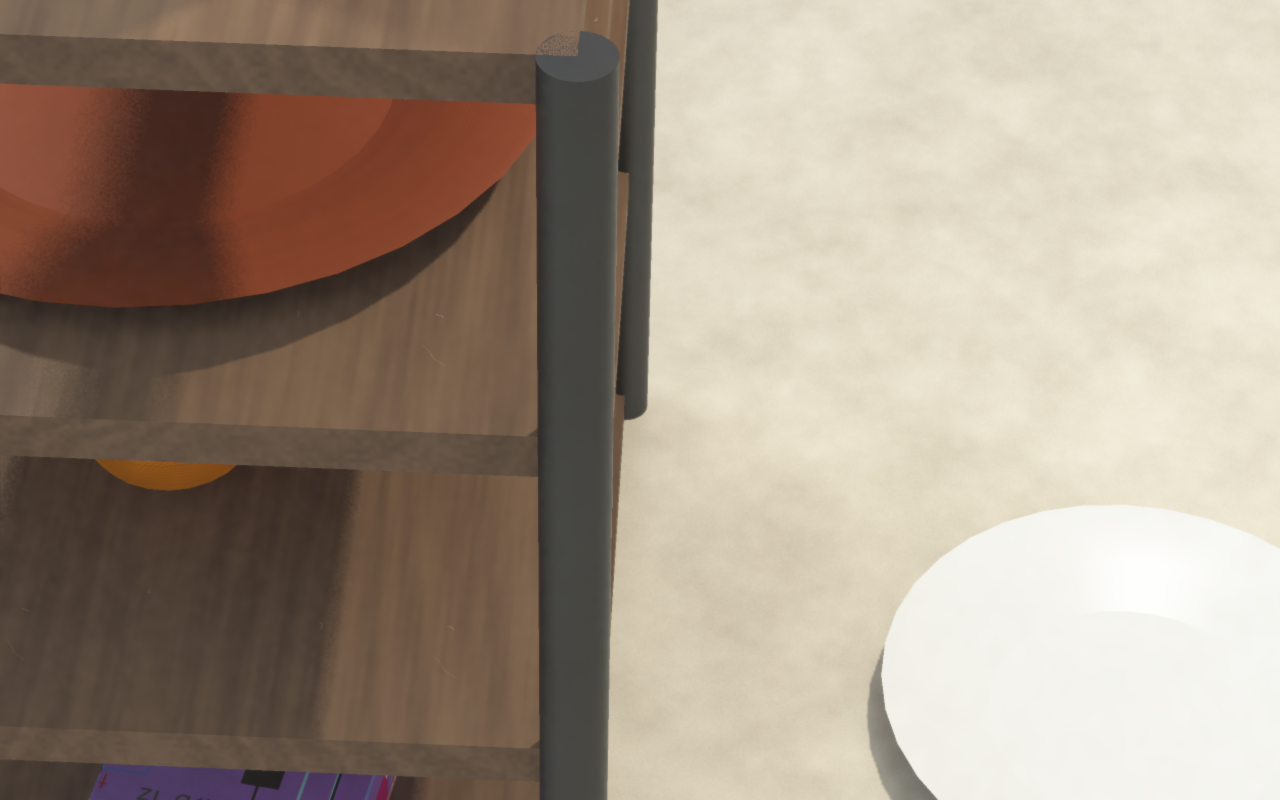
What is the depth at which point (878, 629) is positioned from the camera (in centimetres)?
144.2

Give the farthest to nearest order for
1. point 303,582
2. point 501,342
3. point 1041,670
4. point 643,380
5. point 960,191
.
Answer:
point 960,191, point 643,380, point 1041,670, point 303,582, point 501,342

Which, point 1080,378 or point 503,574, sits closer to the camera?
point 503,574

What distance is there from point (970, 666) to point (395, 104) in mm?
500

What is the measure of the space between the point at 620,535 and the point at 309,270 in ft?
1.823

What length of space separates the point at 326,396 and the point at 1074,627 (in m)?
0.594

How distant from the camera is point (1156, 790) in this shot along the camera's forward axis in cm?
137.1

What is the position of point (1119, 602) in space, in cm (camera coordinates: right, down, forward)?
(21.6, 9.1, 144.9)

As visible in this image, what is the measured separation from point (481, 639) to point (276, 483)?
101 millimetres

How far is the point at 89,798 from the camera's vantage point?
1.128 meters

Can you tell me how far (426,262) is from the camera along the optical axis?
973 mm

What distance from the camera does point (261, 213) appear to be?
97.9cm

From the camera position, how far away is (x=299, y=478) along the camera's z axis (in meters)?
1.097

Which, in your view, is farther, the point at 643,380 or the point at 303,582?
the point at 643,380

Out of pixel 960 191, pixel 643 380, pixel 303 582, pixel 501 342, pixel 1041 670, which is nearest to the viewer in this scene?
pixel 501 342

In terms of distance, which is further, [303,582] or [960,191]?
[960,191]

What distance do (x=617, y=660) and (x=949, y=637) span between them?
14.7 centimetres

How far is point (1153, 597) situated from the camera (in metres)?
1.450

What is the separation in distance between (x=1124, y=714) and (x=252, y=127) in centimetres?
55.9

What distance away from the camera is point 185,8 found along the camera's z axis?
837 mm

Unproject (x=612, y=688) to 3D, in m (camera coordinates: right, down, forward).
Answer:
(-0.012, 0.127, 1.414)

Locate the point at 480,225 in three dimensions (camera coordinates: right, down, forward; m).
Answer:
(-0.049, -0.053, 0.986)

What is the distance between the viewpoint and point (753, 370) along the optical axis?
1.566 metres
